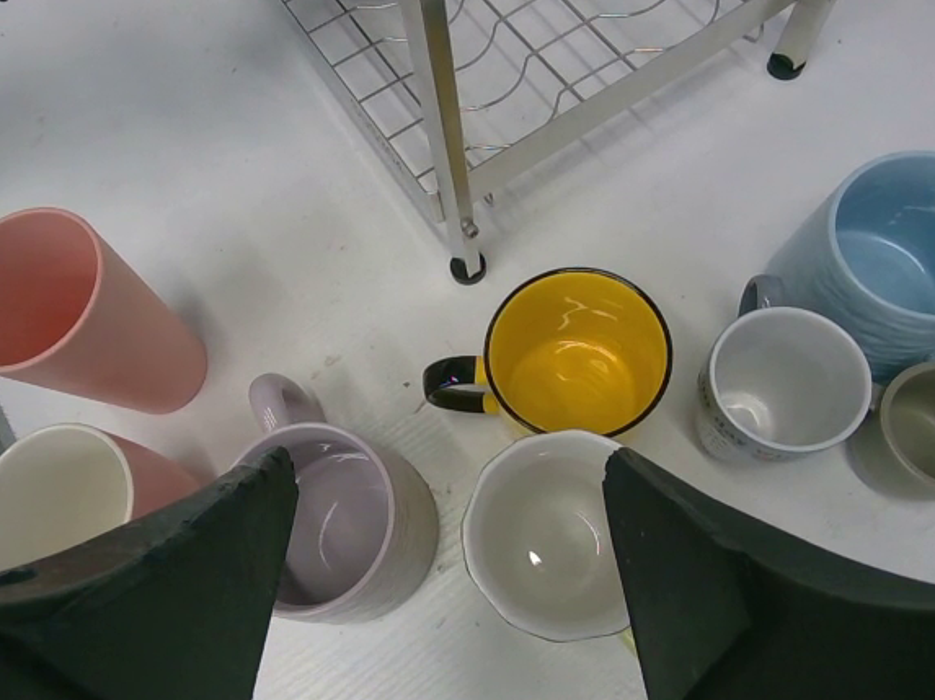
Considering only the image's vertical axis, the way the grey-blue cup at (883, 258) lies from the grey-green cup at (916, 443) is up.
In the frame, the pink mug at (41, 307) relative to the grey-green cup at (916, 443) is on the left.
For it to be horizontally centred in the picture, the grey-blue cup at (883, 258) would have to travel to the left.
Considering only the image's vertical axis, the way the pink mug lies from the grey-green cup at (916, 443) is up.
